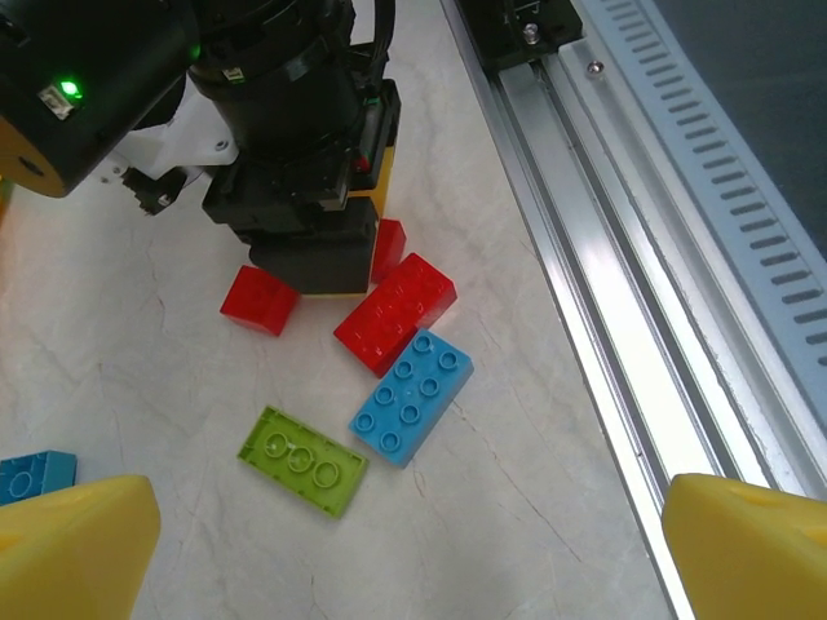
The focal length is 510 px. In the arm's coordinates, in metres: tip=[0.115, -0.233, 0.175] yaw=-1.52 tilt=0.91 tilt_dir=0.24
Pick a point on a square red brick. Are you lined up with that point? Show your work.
Square red brick: pixel (260, 301)
Where the gripper would land, going straight down: (490, 527)
Error right in the picture ≈ -0.117 m
Error up in the picture ≈ 0.117 m
Picture right, in the arm's axes = (cos(yaw), sin(yaw)) = (cos(-1.52), sin(-1.52)) = (0.051, -0.999)
Picture up, in the arm's axes = (-sin(yaw), cos(yaw)) = (0.999, 0.051)
Move = error right × picture right + error up × picture up = -0.117 × (0.051, -0.999) + 0.117 × (0.999, 0.051) = (0.111, 0.123) m
Goal = tip + move = (0.115, -0.233) + (0.111, 0.123) = (0.226, -0.110) m
Length of the move = √(0.111² + 0.123²) = 0.166 m
Lined up (within 0.02 m)? 0.166 ≥ 0.02, so no
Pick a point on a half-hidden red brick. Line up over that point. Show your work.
Half-hidden red brick: pixel (385, 247)
Where the gripper would land, going straight down: (490, 527)
Error right in the picture ≈ -0.045 m
Error up in the picture ≈ 0.142 m
Picture right, in the arm's axes = (cos(yaw), sin(yaw)) = (cos(-1.52), sin(-1.52)) = (0.051, -0.999)
Picture up, in the arm's axes = (-sin(yaw), cos(yaw)) = (0.999, 0.051)
Move = error right × picture right + error up × picture up = -0.045 × (0.051, -0.999) + 0.142 × (0.999, 0.051) = (0.140, 0.052) m
Goal = tip + move = (0.115, -0.233) + (0.140, 0.052) = (0.255, -0.181) m
Length of the move = √(0.140² + 0.052²) = 0.149 m
Already lined up (within 0.02 m)? 0.149 ≥ 0.02, so no
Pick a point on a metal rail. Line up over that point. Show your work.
Metal rail: pixel (620, 258)
Where the gripper would land, going straight down: (490, 527)
Error right in the picture ≈ 0.080 m
Error up in the picture ≈ 0.134 m
Picture right, in the arm's axes = (cos(yaw), sin(yaw)) = (cos(-1.52), sin(-1.52)) = (0.051, -0.999)
Picture up, in the arm's axes = (-sin(yaw), cos(yaw)) = (0.999, 0.051)
Move = error right × picture right + error up × picture up = 0.080 × (0.051, -0.999) + 0.134 × (0.999, 0.051) = (0.138, -0.073) m
Goal = tip + move = (0.115, -0.233) + (0.138, -0.073) = (0.253, -0.306) m
Length of the move = √(0.138² + (-0.073)²) = 0.156 m
Already lined up (within 0.02 m)? 0.156 ≥ 0.02, so no
